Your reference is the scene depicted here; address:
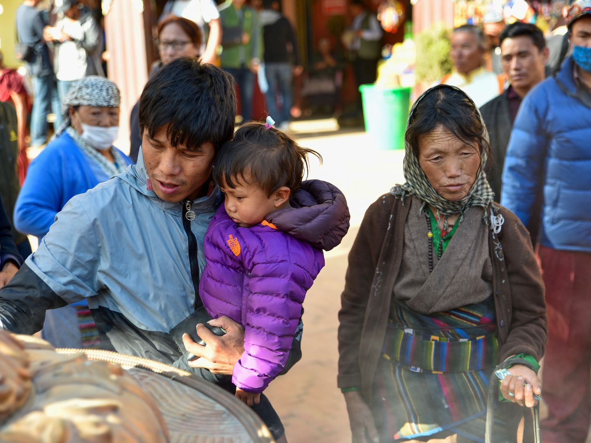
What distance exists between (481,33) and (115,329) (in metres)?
4.47

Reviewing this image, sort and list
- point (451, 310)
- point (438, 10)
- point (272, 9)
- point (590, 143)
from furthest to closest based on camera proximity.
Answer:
point (272, 9)
point (438, 10)
point (590, 143)
point (451, 310)

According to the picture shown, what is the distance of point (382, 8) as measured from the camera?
42.7 ft

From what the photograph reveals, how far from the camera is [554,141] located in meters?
3.13

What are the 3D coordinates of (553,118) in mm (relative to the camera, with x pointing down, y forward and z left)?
(-543, 3105, -1364)

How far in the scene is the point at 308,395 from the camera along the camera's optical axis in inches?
141

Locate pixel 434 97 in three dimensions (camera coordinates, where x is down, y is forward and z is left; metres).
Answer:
(-0.43, 2.03, -0.48)

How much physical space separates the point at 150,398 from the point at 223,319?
70 centimetres

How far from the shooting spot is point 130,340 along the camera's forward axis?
63.6 inches

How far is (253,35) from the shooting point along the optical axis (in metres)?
9.90

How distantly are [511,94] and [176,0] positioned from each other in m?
4.85

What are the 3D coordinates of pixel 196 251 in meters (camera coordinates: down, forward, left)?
(0.08, 1.64, 0.28)

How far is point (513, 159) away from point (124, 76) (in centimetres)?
804

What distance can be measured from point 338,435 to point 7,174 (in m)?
2.57

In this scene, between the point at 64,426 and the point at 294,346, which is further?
the point at 294,346

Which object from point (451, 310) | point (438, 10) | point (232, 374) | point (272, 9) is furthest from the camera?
point (272, 9)

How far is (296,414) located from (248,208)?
6.92 ft

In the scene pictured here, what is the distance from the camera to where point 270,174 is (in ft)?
5.29

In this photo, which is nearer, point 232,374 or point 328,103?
point 232,374

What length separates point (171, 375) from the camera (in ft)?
3.66

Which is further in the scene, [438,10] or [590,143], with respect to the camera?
[438,10]

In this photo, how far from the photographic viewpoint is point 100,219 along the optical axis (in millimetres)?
1542

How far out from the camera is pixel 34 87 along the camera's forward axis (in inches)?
346
